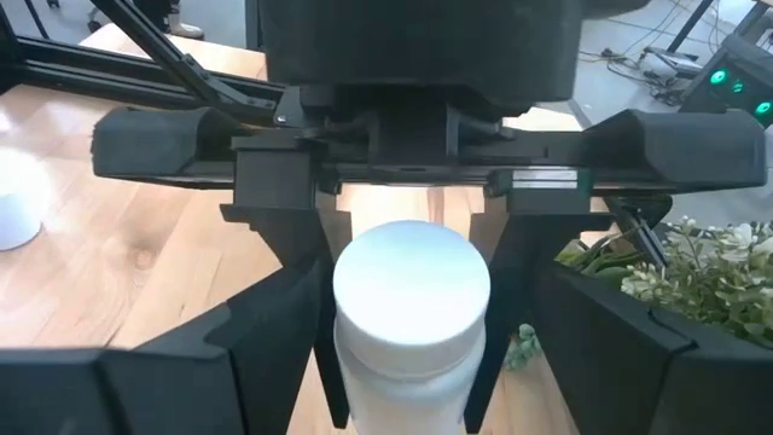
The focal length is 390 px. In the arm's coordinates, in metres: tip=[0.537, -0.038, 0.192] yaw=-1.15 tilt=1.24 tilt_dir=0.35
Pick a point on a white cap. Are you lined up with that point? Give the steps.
White cap: pixel (412, 283)
Going straight down, the gripper lands at: (424, 284)
Offset right in the picture ≈ -0.010 m
Offset up in the picture ≈ -0.017 m
Picture right, in the arm's axes = (cos(yaw), sin(yaw)) = (cos(-1.15), sin(-1.15)) = (0.408, -0.913)
Picture up, in the arm's axes = (-sin(yaw), cos(yaw)) = (0.913, 0.408)
Move = offset right × picture right + offset up × picture up = -0.010 × (0.408, -0.913) + (-0.017) × (0.913, 0.408) = (-0.020, 0.002) m
Target = tip + move = (0.537, -0.038) + (-0.020, 0.002) = (0.517, -0.036) m
Distance to move = √((-0.020)² + 0.002²) = 0.02010 m
Lined up (within 0.02 m)? 0.02010 ≥ 0.02, so no
